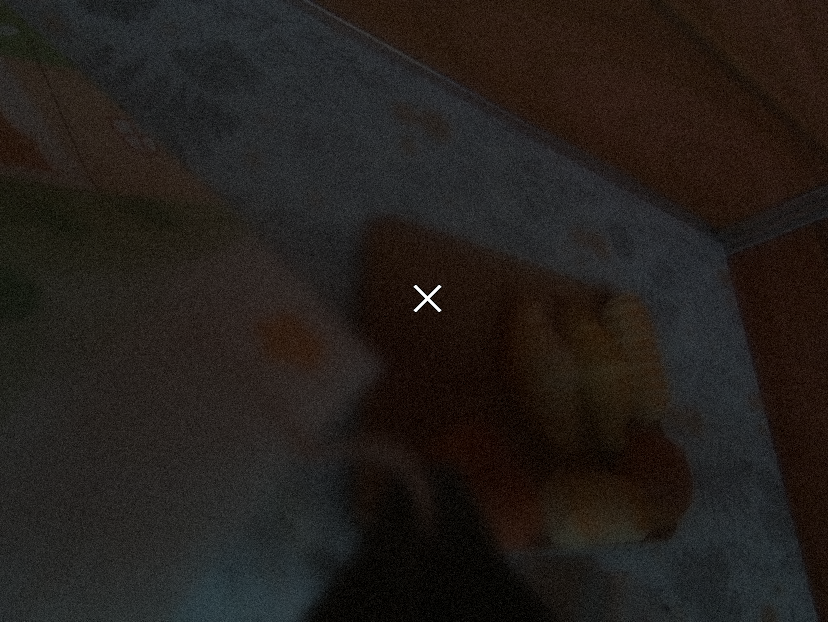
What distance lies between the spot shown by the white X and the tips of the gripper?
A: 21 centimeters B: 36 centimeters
B
